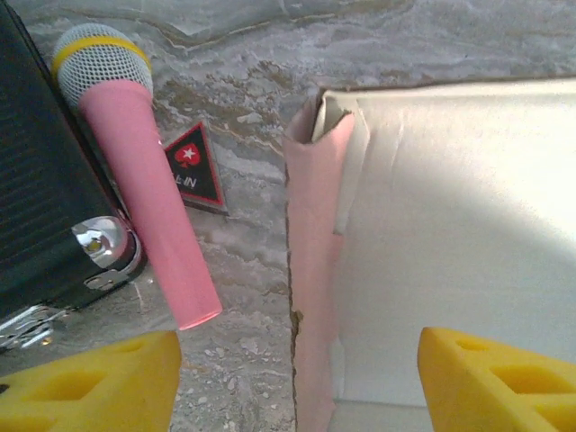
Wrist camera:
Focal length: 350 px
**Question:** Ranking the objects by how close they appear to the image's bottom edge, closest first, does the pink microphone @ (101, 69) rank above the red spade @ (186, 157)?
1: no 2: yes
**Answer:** 1

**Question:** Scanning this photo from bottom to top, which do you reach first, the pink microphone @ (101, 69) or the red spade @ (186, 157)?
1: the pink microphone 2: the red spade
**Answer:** 2

